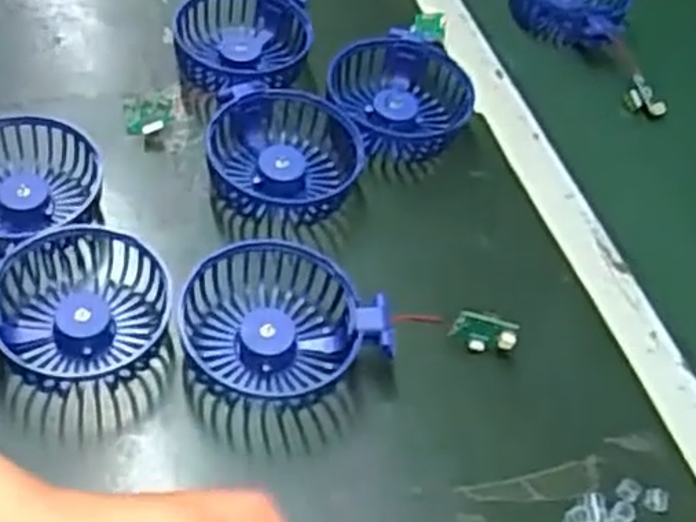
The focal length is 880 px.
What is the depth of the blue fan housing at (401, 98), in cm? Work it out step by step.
Opposite edges: (327, 97), (475, 98)
True span ≈ 9.4 cm
Span in the image = √((475 − 327)² + (98 − 97)²) = 148 px
Distance = focal length × true span ÷ span in the image = 880 × 9.4 ÷ 148 = 55.9 cm
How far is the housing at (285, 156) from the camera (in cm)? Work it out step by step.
Opposite edges: (204, 156), (365, 156)
True span ≈ 9.5 cm
Span in the image = 365 − 204 = 161 px
Distance = focal length × true span ÷ span in the image = 880 × 9.5 ÷ 161 = 51.9 cm
